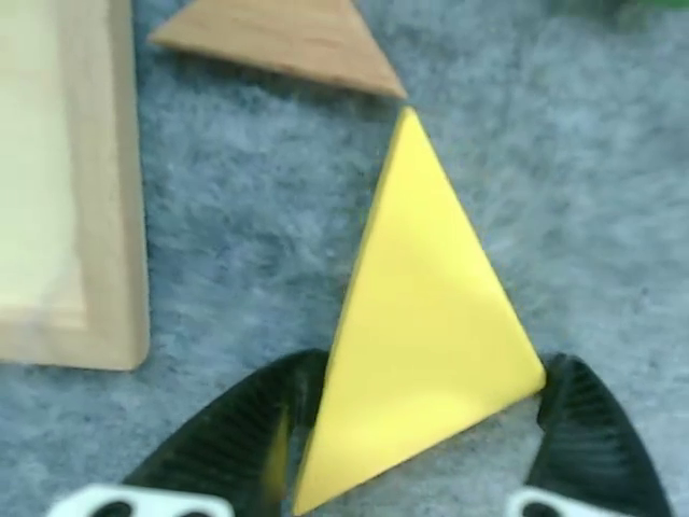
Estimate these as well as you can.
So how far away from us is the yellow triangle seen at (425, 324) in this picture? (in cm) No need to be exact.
10 cm
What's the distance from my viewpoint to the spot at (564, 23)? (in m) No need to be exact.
0.09 m
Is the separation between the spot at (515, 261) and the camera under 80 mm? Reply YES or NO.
NO
